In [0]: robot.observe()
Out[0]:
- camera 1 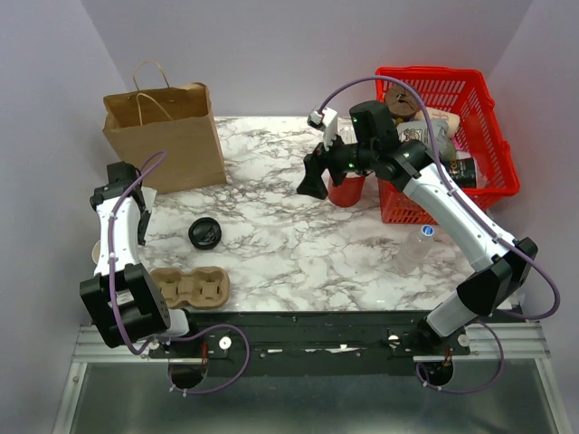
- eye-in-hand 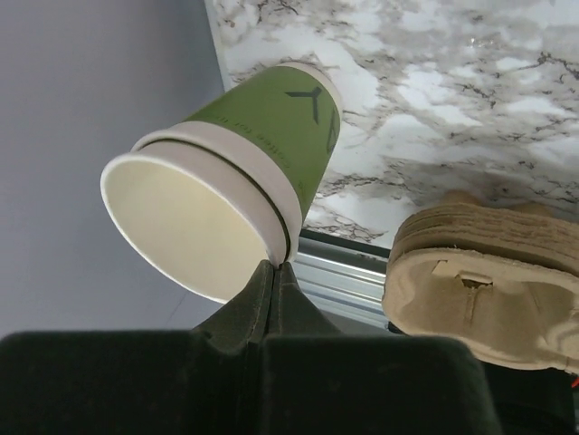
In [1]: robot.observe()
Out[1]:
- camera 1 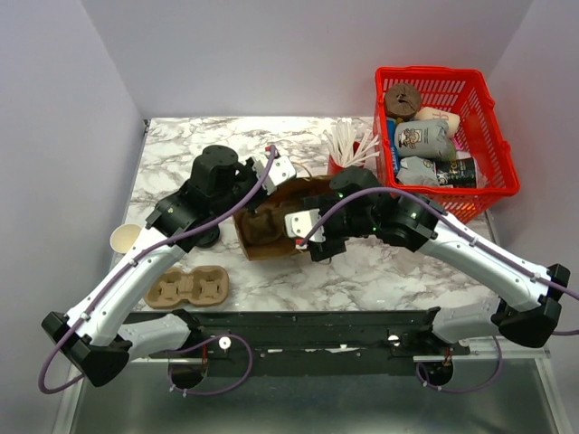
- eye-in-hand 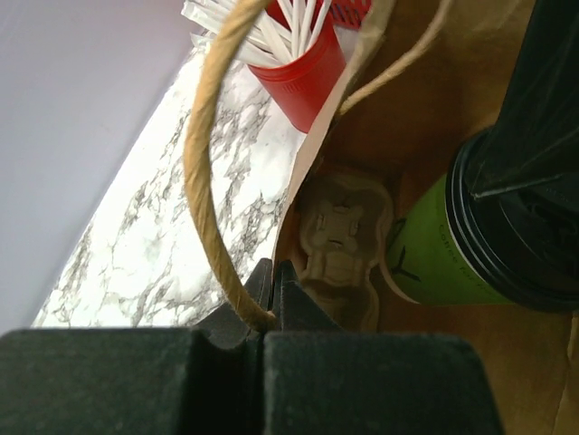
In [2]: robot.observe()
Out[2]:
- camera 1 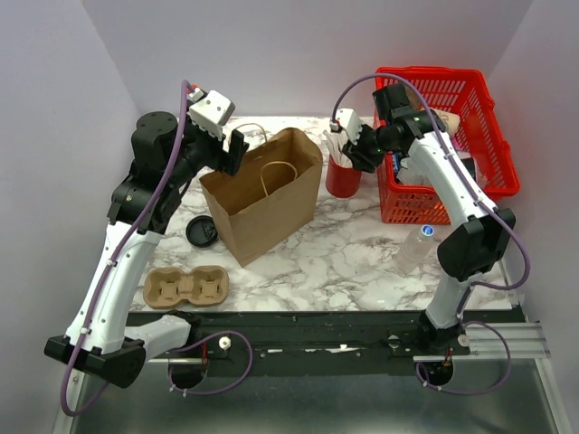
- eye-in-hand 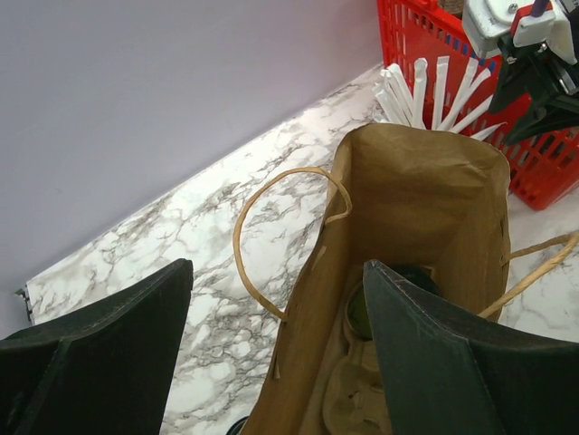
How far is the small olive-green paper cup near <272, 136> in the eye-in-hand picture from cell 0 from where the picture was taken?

14.5 centimeters

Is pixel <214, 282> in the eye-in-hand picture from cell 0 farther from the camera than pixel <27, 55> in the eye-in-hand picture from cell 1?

nope

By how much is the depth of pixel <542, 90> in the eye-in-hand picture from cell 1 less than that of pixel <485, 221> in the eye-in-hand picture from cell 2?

18.8 centimeters

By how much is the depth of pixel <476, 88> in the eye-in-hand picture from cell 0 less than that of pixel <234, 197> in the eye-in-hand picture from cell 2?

48.5 centimeters

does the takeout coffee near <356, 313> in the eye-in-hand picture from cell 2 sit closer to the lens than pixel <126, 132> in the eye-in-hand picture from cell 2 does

yep

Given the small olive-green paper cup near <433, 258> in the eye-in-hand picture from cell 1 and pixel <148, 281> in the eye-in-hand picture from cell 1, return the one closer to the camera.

the small olive-green paper cup near <433, 258> in the eye-in-hand picture from cell 1

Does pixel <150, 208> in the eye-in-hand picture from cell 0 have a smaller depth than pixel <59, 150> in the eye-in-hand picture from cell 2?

yep

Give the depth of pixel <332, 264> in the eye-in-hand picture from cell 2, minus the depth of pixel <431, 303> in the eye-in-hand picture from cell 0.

12.0 centimeters

